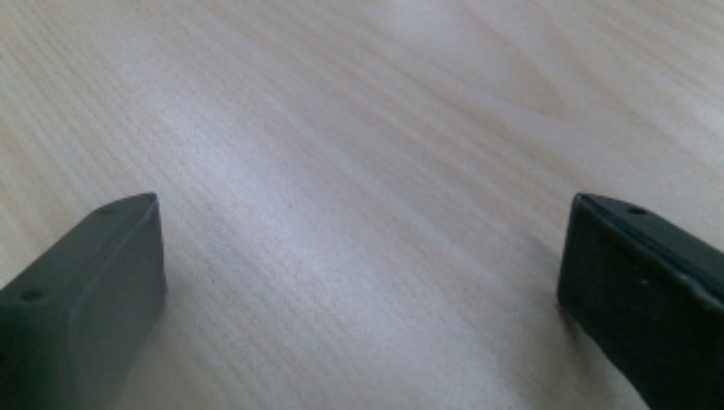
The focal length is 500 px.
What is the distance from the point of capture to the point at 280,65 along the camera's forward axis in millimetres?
131

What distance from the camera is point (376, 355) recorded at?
99 mm

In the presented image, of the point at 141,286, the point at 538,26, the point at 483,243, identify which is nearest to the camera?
the point at 141,286

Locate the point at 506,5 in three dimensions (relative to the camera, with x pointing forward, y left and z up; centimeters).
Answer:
(14.5, -4.1, 5.7)

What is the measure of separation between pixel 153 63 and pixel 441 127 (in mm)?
78

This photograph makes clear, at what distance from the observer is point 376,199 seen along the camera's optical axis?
0.377ft

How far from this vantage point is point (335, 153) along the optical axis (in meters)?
0.120

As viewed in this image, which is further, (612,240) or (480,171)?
(480,171)

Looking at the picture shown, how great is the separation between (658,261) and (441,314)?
0.043m

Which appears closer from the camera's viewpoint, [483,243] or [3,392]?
[3,392]

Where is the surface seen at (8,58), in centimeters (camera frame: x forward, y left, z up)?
(12.7, 9.7, 4.0)

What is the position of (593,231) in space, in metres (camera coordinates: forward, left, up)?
(0.084, -0.037, -0.004)

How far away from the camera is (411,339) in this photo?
10.1 cm

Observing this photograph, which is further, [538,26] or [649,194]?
[538,26]

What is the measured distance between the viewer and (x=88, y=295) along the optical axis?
6.3 cm

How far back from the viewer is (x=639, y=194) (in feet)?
0.393

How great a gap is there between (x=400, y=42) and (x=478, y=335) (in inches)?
3.11

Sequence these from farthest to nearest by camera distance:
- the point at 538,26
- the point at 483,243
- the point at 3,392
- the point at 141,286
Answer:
the point at 538,26 > the point at 483,243 > the point at 141,286 > the point at 3,392

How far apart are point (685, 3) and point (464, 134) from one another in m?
0.082

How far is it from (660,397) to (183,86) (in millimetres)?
117

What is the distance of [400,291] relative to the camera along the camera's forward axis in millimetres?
106

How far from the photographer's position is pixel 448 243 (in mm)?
111
